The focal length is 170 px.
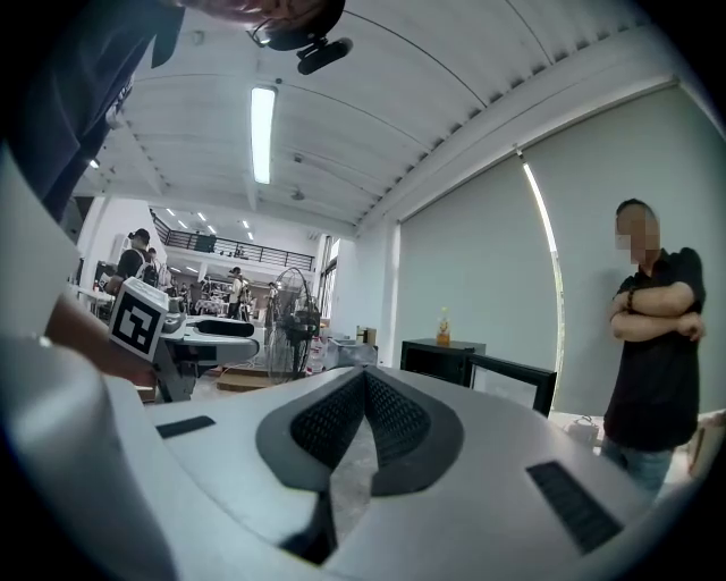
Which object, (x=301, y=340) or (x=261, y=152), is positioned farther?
(x=261, y=152)

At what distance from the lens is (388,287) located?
92.31 inches

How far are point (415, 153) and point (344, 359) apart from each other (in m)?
2.509

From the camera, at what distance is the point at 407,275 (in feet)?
7.234

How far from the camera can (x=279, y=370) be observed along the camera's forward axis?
1.041 meters

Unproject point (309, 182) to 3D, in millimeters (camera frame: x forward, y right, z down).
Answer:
(2242, -865, -1554)

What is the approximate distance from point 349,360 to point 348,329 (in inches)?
48.83

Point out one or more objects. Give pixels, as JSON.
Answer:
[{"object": "fridge", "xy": [442, 362]}]

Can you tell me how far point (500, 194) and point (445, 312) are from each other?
3.828ft

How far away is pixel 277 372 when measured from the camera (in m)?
1.036

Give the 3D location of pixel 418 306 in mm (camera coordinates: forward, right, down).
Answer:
(1954, 595, 239)

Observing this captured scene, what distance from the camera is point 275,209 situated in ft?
9.049

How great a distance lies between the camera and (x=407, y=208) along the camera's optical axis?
7.134ft

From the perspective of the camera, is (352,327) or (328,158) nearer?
(328,158)

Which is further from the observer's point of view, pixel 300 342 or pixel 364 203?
pixel 364 203

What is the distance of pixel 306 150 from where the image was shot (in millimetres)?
1662

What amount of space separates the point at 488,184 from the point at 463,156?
1.271 feet

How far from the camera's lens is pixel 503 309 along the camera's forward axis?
42.80 inches
